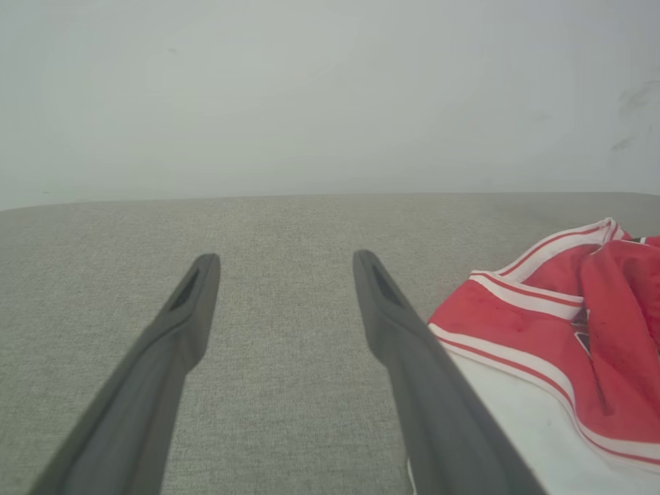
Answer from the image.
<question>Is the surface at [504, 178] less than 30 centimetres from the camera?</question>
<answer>No</answer>
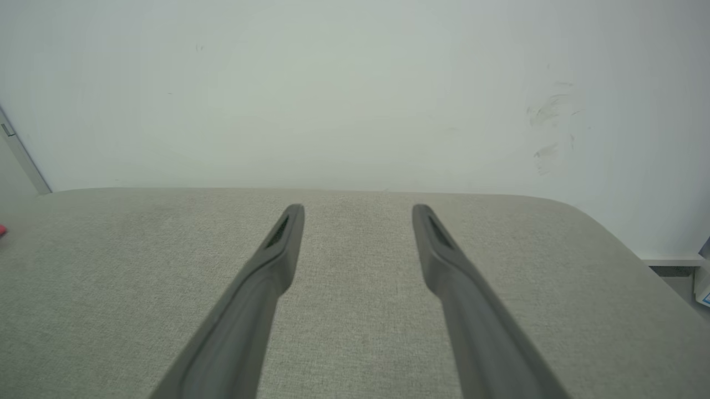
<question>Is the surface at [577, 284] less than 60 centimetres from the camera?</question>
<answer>Yes</answer>
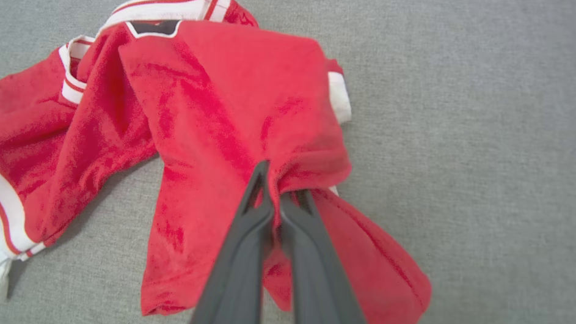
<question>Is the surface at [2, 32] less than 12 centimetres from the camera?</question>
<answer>No</answer>
